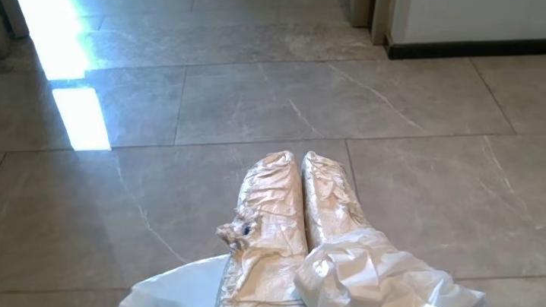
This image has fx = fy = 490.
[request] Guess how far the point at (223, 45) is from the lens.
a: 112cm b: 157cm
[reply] b
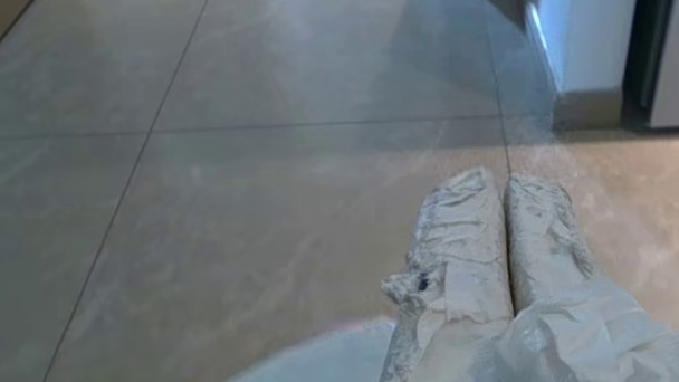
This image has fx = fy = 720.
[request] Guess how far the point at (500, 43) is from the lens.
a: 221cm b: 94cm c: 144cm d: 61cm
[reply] c
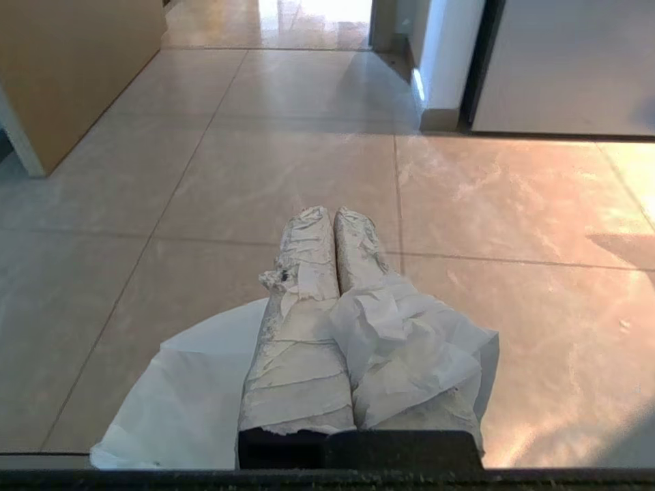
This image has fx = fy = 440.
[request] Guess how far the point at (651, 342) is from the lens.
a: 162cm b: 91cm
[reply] b
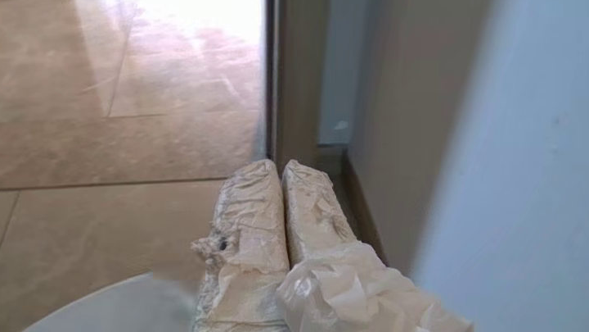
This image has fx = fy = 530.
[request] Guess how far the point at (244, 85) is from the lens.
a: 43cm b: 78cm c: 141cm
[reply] c
